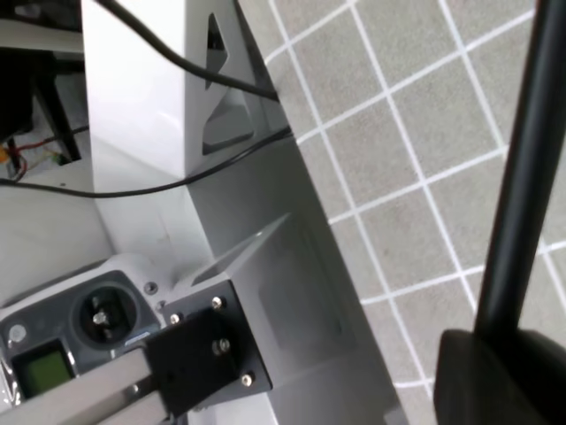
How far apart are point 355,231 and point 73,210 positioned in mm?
310

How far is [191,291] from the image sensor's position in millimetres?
340

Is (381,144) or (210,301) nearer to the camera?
(381,144)

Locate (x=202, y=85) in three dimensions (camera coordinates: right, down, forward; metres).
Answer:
(-0.051, -0.102, 0.386)

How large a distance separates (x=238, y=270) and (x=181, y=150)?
0.125 metres

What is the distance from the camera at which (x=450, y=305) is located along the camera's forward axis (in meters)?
0.265

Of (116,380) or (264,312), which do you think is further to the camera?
(264,312)

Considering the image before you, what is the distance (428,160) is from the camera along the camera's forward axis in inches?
10.02

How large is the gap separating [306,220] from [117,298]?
0.194 meters

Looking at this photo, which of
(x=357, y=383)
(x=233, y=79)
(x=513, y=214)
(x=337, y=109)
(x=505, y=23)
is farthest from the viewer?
(x=357, y=383)

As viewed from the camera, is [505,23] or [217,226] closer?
[505,23]

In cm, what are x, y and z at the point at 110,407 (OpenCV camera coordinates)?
(-8.0, 8.7, 26.4)

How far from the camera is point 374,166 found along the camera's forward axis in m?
0.268

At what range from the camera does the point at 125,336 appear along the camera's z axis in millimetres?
424

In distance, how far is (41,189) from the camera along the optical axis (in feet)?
1.604

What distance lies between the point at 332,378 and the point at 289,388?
0.171ft

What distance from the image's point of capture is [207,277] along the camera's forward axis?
0.384 m

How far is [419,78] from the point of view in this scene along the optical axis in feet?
0.813

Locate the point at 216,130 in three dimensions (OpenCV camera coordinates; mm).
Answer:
(-50, -84, 465)

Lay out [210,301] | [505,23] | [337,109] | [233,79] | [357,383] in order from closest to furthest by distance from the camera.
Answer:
[505,23], [337,109], [210,301], [233,79], [357,383]

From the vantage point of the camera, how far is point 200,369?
1.007 ft

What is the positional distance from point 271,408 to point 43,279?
224 mm

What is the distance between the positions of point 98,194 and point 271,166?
0.522ft
